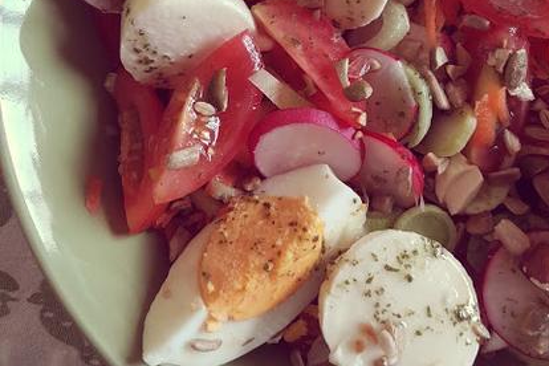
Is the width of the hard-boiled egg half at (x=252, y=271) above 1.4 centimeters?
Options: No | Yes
Yes

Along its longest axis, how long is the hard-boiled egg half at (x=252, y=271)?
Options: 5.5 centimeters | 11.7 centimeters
5.5 centimeters

